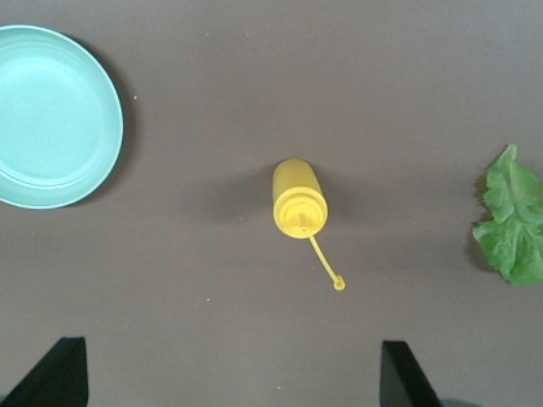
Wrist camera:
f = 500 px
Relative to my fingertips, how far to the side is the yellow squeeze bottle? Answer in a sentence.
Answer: Laterally, the yellow squeeze bottle lies away from the gripper tips by 3.9 cm to the right.
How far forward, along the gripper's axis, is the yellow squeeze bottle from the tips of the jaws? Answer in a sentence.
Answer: The along-axis distance from the fingertips to the yellow squeeze bottle works out to 26.7 cm.
